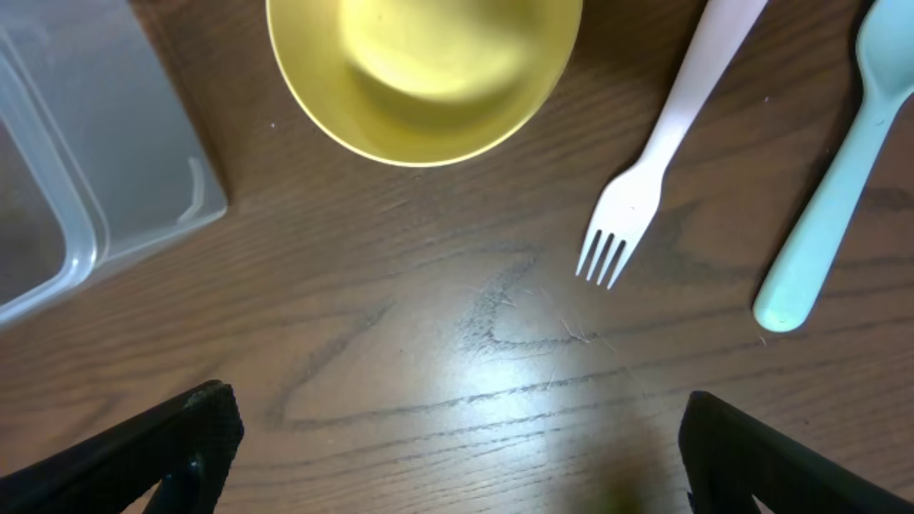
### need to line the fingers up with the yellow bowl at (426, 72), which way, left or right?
Left

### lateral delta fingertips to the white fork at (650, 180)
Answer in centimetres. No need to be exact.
Right 9 centimetres

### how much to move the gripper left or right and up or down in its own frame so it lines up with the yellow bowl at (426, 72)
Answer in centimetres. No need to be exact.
Left 1 centimetre, then up 6 centimetres

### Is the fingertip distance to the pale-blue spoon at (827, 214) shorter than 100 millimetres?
Nope

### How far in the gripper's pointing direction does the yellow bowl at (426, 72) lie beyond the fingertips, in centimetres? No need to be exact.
Approximately 16 centimetres

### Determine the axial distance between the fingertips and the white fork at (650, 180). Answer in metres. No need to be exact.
Approximately 0.13 metres

